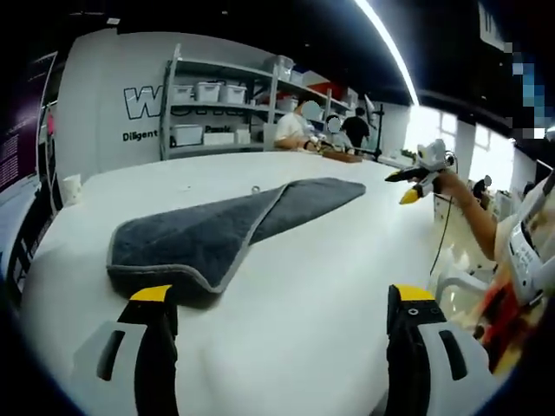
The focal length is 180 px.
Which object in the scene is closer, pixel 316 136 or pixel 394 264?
pixel 394 264

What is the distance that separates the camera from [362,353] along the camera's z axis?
0.123 metres

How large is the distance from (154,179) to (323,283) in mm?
643

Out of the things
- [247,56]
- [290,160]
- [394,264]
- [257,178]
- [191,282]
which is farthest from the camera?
[247,56]

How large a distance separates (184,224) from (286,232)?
0.610ft

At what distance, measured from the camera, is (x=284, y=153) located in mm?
1399

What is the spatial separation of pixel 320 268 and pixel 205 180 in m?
0.480

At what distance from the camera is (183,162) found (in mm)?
847

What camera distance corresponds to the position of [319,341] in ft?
0.461

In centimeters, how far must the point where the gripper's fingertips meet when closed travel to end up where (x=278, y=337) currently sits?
7.4

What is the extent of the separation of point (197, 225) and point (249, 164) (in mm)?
643

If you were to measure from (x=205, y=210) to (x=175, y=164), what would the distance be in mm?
618

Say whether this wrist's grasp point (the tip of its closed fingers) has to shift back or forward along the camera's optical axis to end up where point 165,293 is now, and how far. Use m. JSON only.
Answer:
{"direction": "back", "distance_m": 0.042}

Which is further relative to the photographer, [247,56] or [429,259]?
[247,56]

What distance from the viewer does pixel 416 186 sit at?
341 mm

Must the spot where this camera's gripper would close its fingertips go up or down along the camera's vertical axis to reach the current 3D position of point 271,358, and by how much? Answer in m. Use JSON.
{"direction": "down", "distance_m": 0.081}

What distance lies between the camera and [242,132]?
261.2 centimetres

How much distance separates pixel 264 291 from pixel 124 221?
1.071 feet

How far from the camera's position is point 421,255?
0.274 meters

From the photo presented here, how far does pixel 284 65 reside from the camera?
2342 mm

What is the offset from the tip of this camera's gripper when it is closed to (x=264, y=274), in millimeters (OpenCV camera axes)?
(-18, 34, 101)

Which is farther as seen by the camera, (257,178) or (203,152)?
(203,152)

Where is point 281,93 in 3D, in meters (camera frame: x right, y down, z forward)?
(0.003, -2.207, 3.043)

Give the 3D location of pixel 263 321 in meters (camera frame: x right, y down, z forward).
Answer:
(-0.018, 0.114, 0.159)

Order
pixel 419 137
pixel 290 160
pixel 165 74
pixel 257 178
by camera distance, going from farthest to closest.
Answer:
pixel 419 137, pixel 165 74, pixel 290 160, pixel 257 178

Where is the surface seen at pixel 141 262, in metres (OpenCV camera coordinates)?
(-0.185, 0.072, 0.185)

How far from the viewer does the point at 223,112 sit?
101.89 inches
